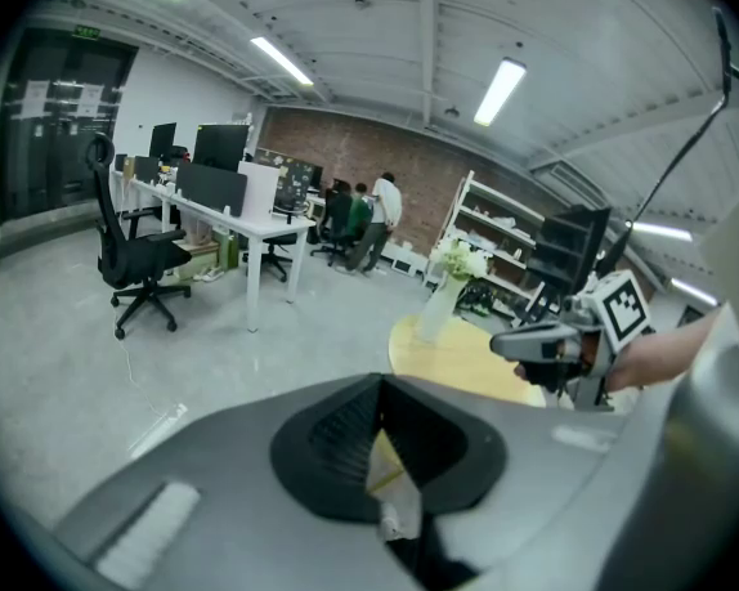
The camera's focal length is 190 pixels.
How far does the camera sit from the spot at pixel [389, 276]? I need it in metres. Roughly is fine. Its depth is about 3.14 metres.
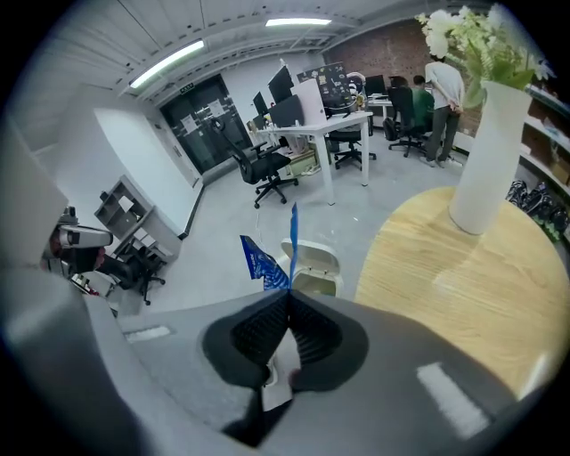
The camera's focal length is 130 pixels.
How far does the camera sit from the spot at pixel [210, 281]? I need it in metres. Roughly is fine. Its depth is about 1.11 metres.
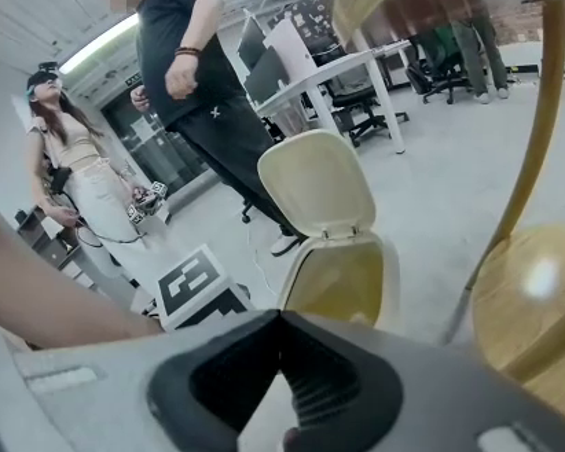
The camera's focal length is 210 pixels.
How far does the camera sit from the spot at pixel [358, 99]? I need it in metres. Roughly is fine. Its depth is about 1.52 metres.
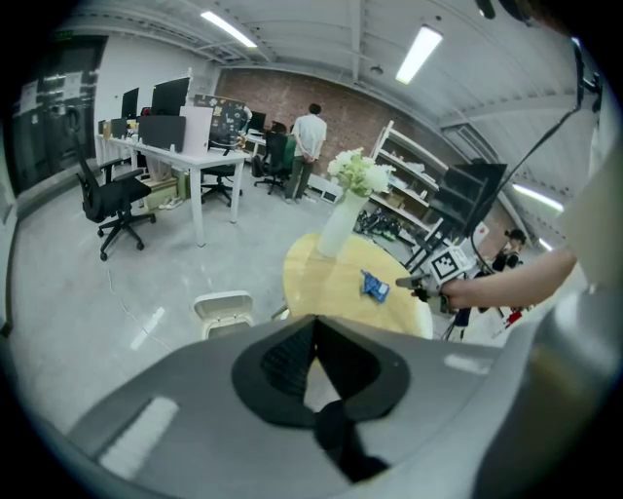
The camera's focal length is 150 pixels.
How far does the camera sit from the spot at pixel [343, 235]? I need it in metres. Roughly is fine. Its depth is about 0.46 metres.
